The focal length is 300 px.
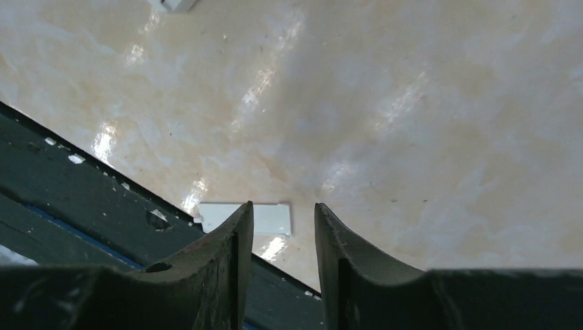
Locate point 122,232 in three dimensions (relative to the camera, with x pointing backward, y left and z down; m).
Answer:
(-0.214, 0.123, 0.048)

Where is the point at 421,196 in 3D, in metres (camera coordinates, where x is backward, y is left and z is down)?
(-0.176, -0.077, 0.018)

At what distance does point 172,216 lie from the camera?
0.669ft

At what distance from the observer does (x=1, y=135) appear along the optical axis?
0.190 meters

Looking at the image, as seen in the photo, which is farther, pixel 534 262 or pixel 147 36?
pixel 534 262

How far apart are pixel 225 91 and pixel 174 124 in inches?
1.51

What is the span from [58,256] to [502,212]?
0.313 m

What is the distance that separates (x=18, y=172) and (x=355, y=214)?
8.97 inches

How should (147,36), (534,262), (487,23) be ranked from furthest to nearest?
(534,262)
(147,36)
(487,23)

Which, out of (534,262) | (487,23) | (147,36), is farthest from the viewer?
(534,262)

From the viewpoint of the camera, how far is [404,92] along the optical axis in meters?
0.151

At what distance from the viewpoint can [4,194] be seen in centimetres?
20.7

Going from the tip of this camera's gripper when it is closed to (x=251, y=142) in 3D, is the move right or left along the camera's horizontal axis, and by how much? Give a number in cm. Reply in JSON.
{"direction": "left", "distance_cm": 1.9}

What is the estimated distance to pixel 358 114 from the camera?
0.159 m

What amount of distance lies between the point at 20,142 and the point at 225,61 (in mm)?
151

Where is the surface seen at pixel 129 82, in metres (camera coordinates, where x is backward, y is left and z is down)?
(-0.166, 0.091, -0.047)

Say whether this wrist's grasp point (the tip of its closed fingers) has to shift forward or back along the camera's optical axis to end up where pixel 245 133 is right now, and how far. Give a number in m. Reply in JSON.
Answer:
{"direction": "forward", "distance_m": 0.023}

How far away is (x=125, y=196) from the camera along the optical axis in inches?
7.90

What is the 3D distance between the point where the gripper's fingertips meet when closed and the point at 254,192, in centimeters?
4.5

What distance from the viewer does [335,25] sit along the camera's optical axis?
14.1 centimetres

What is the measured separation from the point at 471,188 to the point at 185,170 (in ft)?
0.565

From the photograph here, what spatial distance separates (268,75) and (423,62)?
77 mm

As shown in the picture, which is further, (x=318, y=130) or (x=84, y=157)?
(x=84, y=157)

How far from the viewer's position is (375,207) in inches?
7.22

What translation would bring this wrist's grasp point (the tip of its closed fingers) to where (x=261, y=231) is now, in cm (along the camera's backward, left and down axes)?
(-5.3, 1.6, 2.3)

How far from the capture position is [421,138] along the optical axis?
16.1 cm
